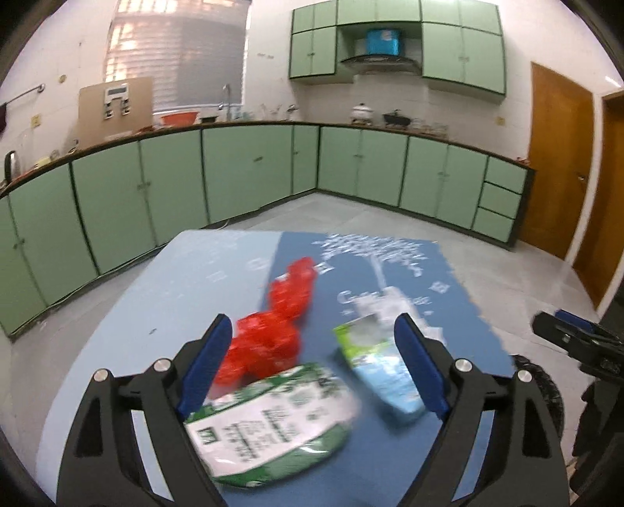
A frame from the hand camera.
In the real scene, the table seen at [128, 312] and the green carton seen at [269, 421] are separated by 25 centimetres, point to point.
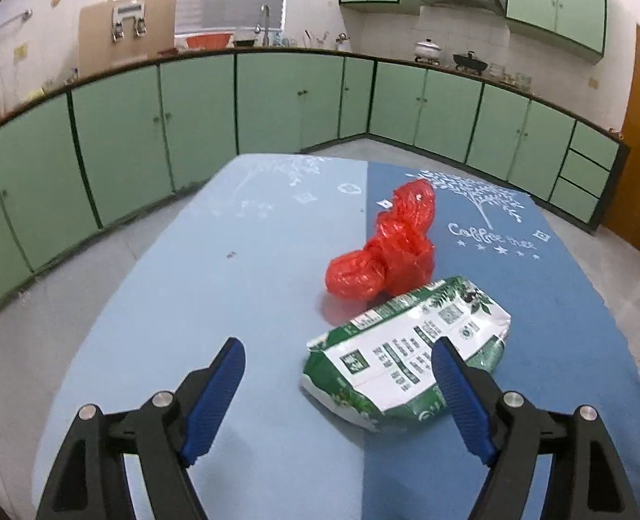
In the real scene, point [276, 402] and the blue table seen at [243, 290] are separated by 11 centimetres, point to point.
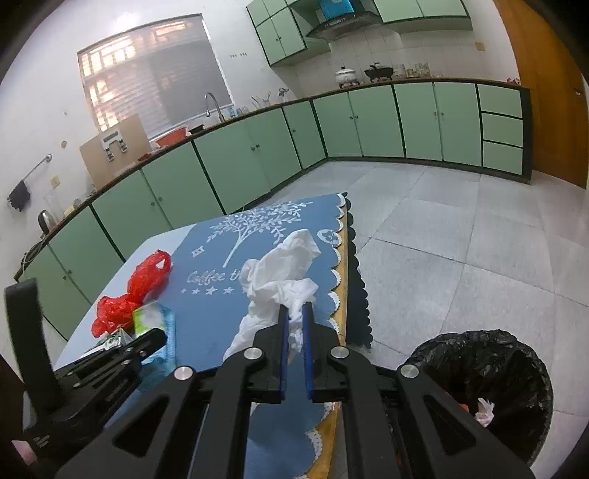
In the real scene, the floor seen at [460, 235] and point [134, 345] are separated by 123 centimetres, point to point.
